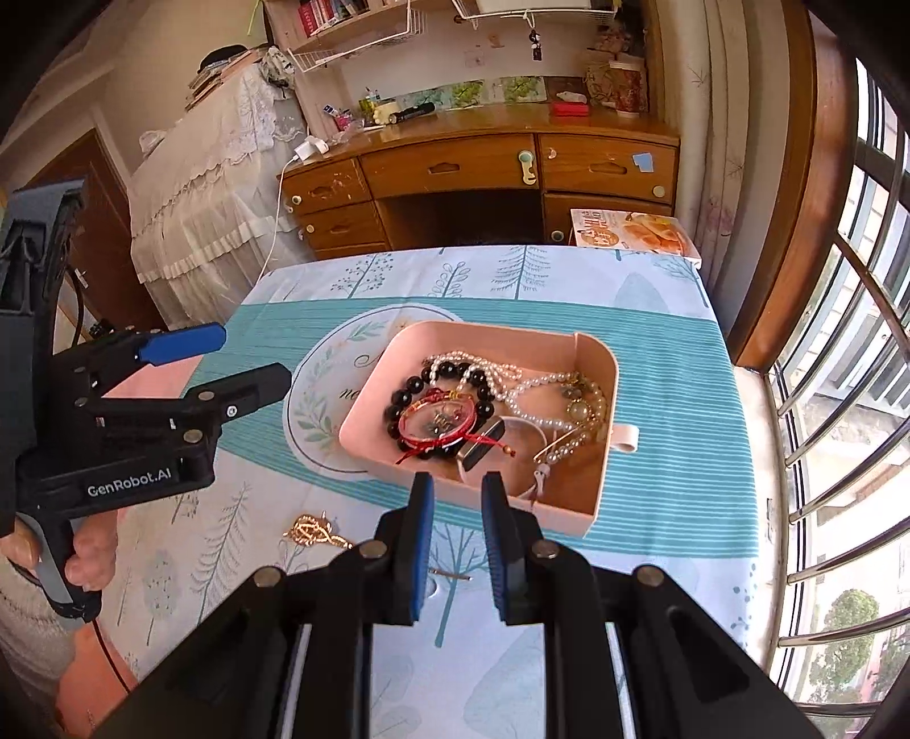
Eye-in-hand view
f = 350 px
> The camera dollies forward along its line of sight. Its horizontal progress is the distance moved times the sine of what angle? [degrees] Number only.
41
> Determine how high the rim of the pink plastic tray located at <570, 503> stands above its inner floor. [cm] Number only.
4.5
